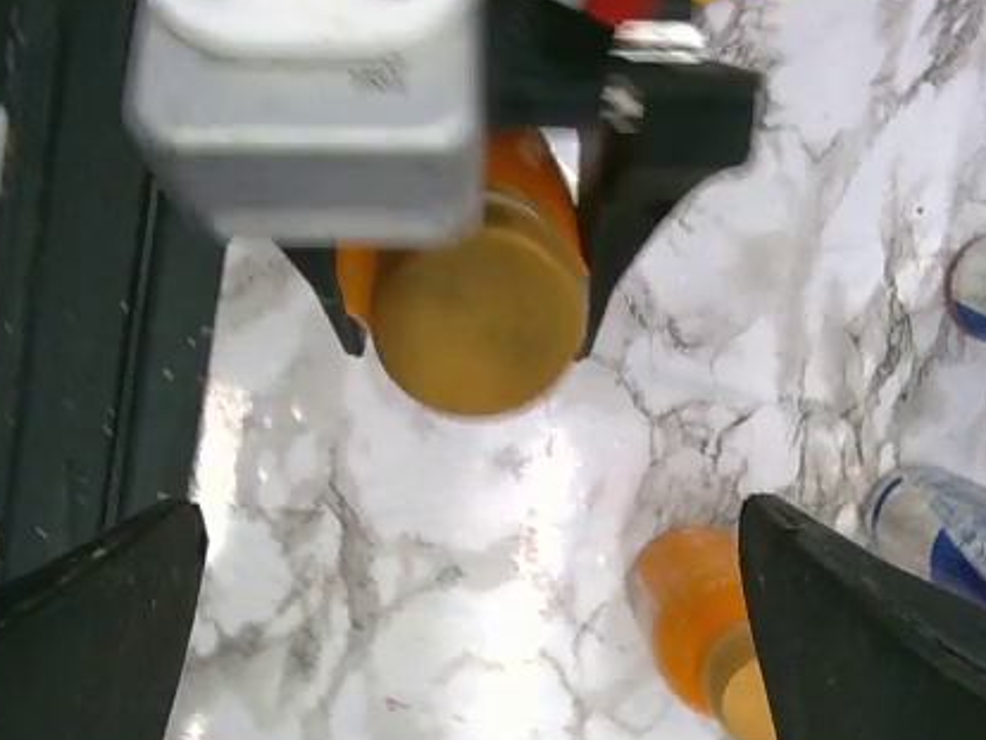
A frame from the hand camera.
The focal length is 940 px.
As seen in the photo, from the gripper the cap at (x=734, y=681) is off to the right.
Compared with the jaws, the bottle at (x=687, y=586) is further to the right in the image.
